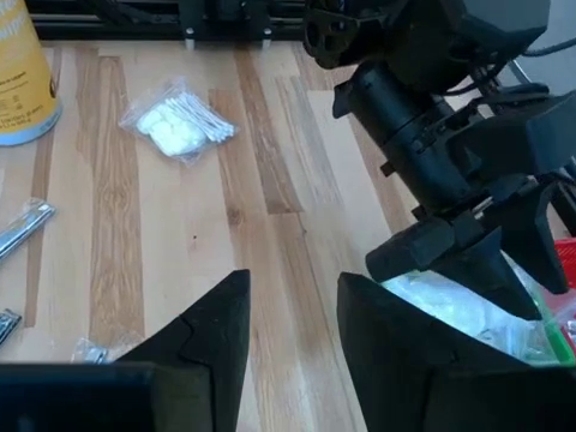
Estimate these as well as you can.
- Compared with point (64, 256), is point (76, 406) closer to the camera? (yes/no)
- yes
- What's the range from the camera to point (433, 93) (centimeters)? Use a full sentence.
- The distance between the lens and point (433, 93) is 26.2 cm.
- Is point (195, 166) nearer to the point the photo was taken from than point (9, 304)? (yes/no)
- no
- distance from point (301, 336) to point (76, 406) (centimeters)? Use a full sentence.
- Going straight from point (301, 336) to point (76, 406) covers 33.7 cm.
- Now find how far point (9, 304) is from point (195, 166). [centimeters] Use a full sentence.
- Between point (195, 166) and point (9, 304), the distance is 22.1 cm.
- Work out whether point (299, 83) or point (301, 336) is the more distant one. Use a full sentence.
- Of point (299, 83) and point (301, 336), the more remote from the camera is point (299, 83).
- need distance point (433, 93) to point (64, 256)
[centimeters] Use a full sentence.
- Point (433, 93) and point (64, 256) are 33.7 cm apart.
